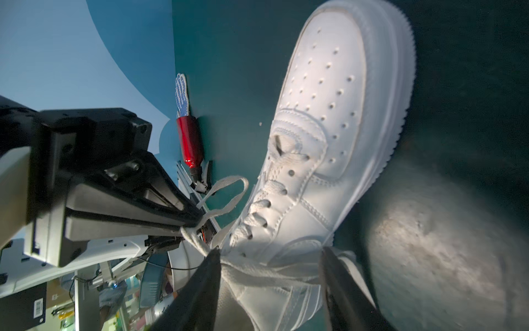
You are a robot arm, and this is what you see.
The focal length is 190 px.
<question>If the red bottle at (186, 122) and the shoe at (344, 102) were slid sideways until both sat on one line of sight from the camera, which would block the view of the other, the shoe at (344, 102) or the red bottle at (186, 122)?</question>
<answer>The shoe.</answer>
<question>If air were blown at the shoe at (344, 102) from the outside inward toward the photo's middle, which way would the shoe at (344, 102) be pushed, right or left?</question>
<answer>Left.</answer>
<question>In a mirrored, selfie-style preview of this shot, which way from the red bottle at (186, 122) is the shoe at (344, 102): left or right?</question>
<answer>Left.</answer>
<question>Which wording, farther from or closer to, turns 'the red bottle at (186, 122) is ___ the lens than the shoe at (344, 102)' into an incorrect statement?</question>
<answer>Closer to.</answer>
